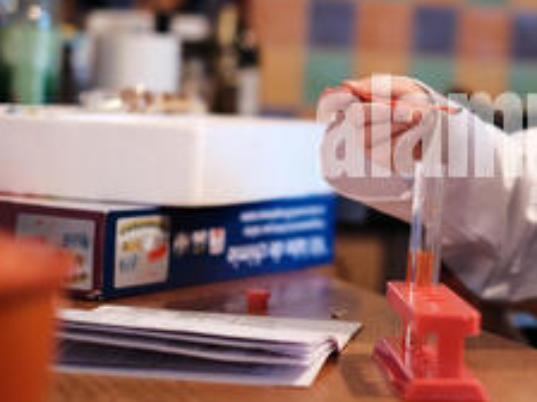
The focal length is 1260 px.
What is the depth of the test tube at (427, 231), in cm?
104.2
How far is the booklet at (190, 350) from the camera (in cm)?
97.3
